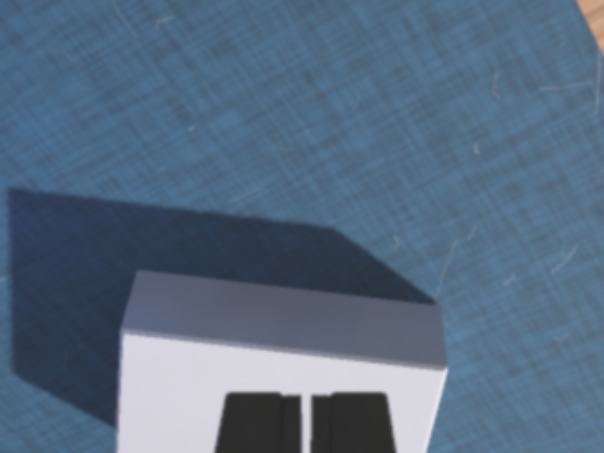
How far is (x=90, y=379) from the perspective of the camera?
0.258 meters

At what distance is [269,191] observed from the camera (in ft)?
0.738

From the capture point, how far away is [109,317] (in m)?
0.247

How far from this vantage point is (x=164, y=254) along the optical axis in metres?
0.236

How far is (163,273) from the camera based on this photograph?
23.8 centimetres

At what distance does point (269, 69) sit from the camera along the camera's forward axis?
208 mm

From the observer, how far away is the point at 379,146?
217 mm

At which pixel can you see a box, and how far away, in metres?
(258, 349), 0.222 metres

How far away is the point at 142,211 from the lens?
229 mm
